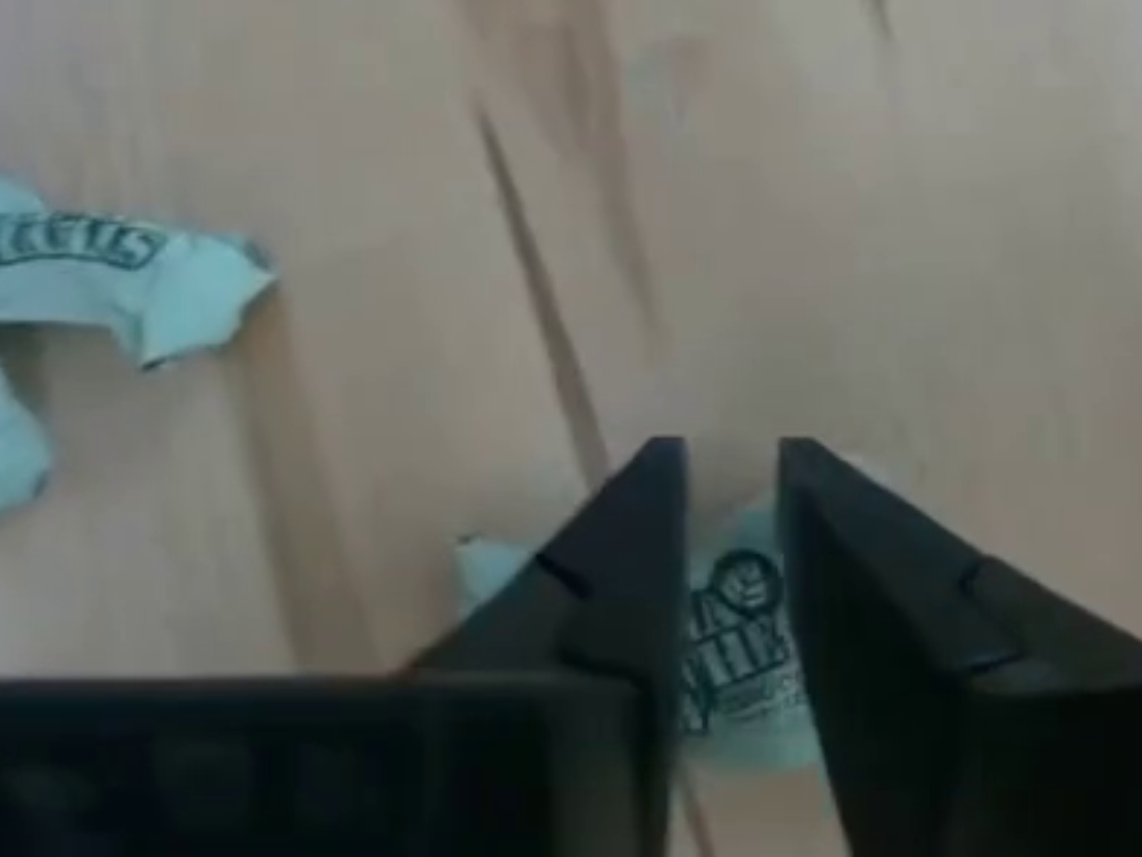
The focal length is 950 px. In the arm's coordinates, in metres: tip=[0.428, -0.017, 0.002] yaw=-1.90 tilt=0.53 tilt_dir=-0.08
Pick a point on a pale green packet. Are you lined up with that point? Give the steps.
Pale green packet: pixel (747, 727)
Where the gripper would land: (757, 485)
Error right in the picture ~ -0.002 m
Error up in the picture ~ -0.029 m
Picture right, in the arm's axes = (cos(yaw), sin(yaw)) = (cos(-1.90), sin(-1.90)) = (-0.323, -0.946)
Picture up, in the arm's axes = (-sin(yaw), cos(yaw)) = (0.946, -0.323)
Move = error right * picture right + error up * picture up = -0.002 * (-0.323, -0.946) + (-0.029) * (0.946, -0.323) = (-0.027, 0.011) m
New position = tip + move = (0.428, -0.017) + (-0.027, 0.011) = (0.401, -0.006) m
Length of the move = sqrt((-0.027)**2 + 0.011**2) = 0.029 m
Lined up (within 0.02 m)? 0.029 >= 0.02, so no
